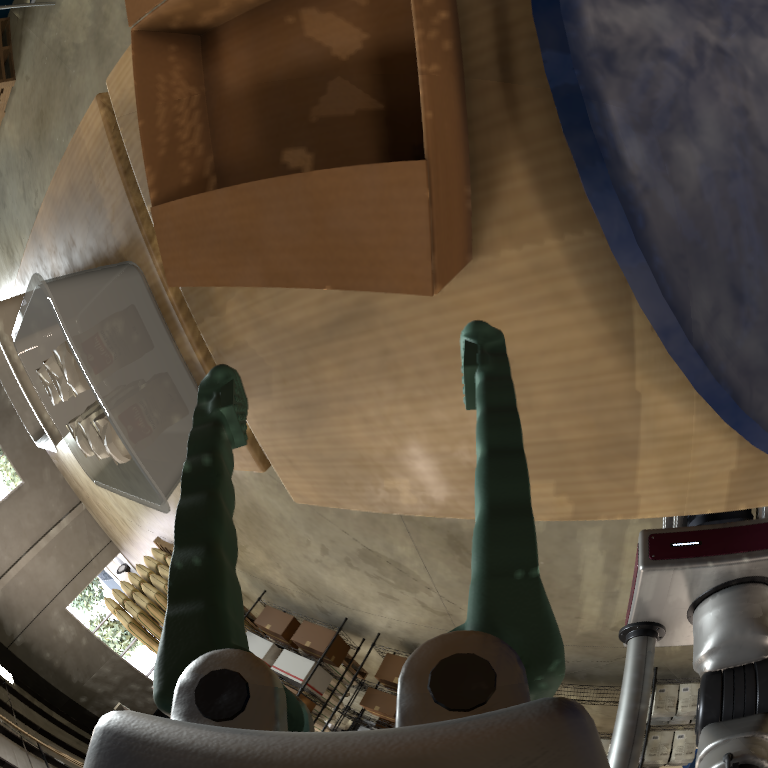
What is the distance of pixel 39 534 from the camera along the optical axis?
26.391 ft

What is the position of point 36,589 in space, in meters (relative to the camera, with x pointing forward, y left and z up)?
(7.467, 10.526, -6.225)

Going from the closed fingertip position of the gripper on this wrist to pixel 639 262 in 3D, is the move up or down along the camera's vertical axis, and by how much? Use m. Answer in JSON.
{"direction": "up", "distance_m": 0.078}

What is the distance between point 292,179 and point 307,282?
0.081m

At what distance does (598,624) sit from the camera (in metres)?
1.919

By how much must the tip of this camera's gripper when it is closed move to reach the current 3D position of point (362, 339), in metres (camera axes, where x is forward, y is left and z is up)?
(0.258, 0.009, 0.041)

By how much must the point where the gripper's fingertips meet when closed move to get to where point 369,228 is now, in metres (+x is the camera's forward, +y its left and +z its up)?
(0.077, -0.005, 0.096)

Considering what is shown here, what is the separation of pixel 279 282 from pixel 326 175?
0.326ft

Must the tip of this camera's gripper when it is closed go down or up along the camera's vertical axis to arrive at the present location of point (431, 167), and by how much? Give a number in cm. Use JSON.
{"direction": "up", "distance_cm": 12.4}

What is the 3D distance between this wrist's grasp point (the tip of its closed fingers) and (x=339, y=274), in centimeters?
12.9

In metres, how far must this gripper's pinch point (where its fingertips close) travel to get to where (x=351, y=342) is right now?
0.271

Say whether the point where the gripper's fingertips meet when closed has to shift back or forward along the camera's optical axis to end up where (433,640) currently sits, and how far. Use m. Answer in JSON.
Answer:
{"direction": "back", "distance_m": 0.124}

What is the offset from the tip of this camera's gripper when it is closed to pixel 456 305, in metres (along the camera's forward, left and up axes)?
(0.190, -0.083, 0.066)

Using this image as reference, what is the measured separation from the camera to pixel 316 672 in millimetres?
3017

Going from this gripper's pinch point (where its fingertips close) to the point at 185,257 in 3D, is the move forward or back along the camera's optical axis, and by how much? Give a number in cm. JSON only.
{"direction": "forward", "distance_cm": 16.7}

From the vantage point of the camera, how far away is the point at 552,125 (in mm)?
243

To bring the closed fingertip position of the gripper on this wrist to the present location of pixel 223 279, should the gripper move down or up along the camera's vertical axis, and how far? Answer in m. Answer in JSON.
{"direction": "up", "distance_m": 0.088}

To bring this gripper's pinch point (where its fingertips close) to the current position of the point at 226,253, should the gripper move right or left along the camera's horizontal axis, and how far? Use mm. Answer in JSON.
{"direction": "left", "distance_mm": 123}

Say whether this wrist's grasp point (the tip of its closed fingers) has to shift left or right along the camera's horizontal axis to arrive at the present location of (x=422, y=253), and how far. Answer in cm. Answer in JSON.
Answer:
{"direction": "right", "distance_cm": 4.0}

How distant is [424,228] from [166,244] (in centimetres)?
27.4
